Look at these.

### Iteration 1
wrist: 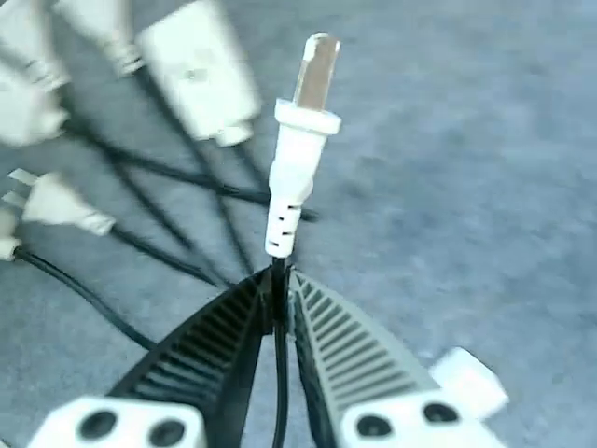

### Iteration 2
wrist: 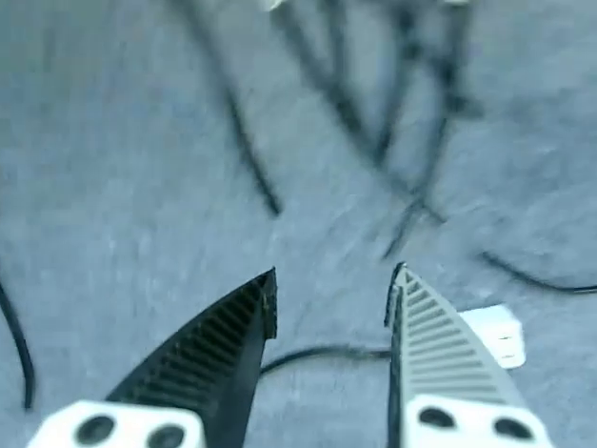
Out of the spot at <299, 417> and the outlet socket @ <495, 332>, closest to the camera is the outlet socket @ <495, 332>.
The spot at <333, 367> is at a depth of 25.4cm.
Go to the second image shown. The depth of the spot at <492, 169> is 21.5cm.
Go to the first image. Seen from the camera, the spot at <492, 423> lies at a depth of 23.6cm.
